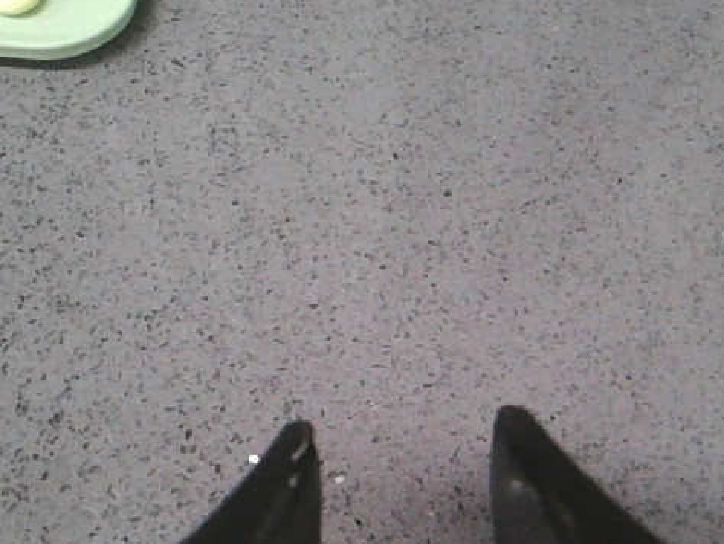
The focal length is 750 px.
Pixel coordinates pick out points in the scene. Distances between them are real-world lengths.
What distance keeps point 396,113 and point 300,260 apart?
0.081m

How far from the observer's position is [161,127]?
0.989ft

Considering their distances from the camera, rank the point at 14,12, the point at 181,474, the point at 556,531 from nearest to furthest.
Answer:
1. the point at 556,531
2. the point at 181,474
3. the point at 14,12

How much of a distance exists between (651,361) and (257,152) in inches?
6.63

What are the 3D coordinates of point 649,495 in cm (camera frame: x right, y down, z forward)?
(9.4, 7.3, 24.3)

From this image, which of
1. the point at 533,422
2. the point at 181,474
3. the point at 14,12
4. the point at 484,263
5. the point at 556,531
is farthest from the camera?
the point at 14,12

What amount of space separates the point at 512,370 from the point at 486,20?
171mm

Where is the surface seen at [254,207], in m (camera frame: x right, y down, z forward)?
(-0.041, -0.025, 0.287)

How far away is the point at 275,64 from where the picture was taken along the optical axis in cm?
32.1

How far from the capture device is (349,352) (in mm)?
260

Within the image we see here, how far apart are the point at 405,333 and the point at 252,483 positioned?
6.86 inches

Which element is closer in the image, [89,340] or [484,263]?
[89,340]

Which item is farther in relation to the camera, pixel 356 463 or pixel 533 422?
pixel 356 463

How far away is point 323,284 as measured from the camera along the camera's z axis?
27.2 cm

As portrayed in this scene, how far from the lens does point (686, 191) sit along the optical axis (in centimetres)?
30.4

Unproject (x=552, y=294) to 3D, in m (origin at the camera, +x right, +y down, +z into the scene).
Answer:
(0.071, 0.008, 0.277)

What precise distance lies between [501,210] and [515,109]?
53 mm

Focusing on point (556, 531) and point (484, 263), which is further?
point (484, 263)

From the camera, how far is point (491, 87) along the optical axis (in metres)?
0.324

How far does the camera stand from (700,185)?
30.6 cm

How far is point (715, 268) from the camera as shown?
287 millimetres

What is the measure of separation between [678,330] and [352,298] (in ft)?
0.396

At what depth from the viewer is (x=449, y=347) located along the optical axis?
0.865 feet
